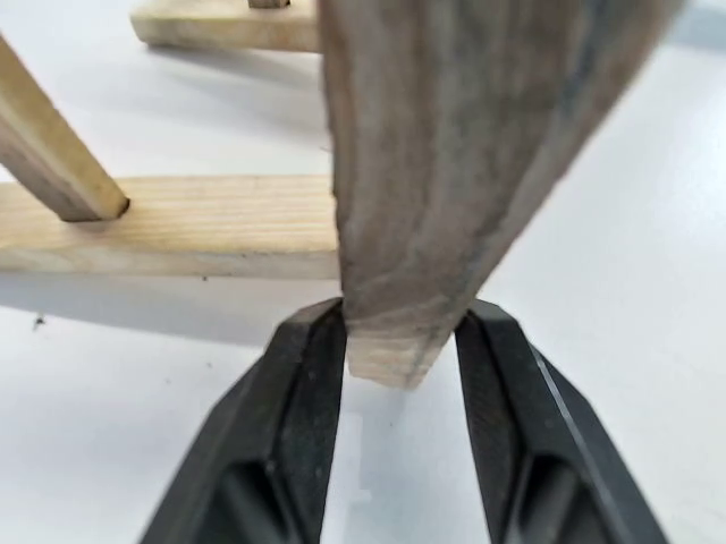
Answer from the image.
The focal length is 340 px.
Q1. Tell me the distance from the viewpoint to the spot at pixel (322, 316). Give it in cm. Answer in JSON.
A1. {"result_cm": 8}

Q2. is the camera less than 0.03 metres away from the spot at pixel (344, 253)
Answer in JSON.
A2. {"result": false}

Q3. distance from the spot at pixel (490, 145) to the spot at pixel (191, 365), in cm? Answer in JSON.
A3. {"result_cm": 14}

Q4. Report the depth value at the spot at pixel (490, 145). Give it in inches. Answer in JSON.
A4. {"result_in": 2}

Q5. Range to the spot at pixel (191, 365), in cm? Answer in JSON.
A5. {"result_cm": 14}

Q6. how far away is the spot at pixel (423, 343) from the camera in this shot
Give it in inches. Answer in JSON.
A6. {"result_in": 4}

